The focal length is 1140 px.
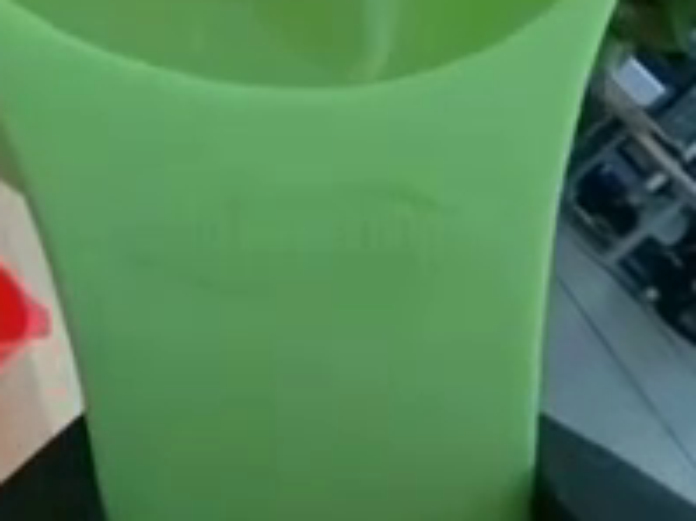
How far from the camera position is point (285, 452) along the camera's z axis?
3.21 inches

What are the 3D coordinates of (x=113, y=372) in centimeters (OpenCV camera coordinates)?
(-1.7, 0.8, 7.9)

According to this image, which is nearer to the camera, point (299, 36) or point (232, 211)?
point (232, 211)

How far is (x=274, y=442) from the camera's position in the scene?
0.267 feet

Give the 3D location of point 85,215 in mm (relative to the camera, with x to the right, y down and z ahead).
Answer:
(-19, -3, 80)

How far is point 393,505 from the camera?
8.3 centimetres

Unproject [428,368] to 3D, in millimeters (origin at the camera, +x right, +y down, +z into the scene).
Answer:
(5, 8, 85)

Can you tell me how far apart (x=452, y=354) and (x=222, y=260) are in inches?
0.72

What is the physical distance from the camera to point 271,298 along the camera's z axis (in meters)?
0.082

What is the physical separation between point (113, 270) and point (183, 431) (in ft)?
0.041

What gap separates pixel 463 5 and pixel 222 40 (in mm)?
27

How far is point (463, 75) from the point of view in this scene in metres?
0.088

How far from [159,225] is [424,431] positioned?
24mm

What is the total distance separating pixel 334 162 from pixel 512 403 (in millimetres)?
22

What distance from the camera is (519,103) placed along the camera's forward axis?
0.089m

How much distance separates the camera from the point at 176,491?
8.0 centimetres

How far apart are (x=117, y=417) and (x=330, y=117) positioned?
1.05 inches

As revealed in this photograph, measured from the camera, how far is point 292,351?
0.082m

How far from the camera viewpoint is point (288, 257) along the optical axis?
0.083 metres
